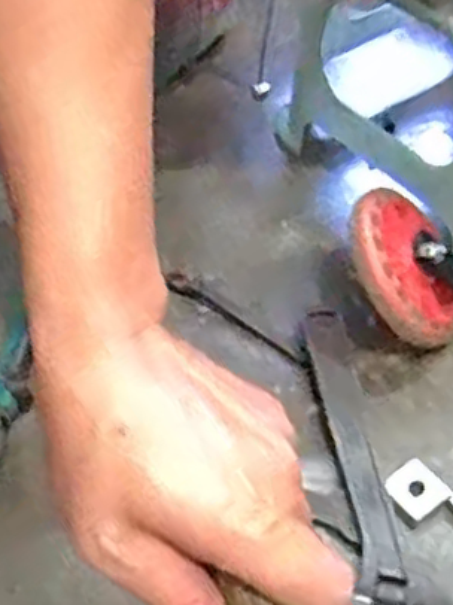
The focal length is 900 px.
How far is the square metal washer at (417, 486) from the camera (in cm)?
49.2
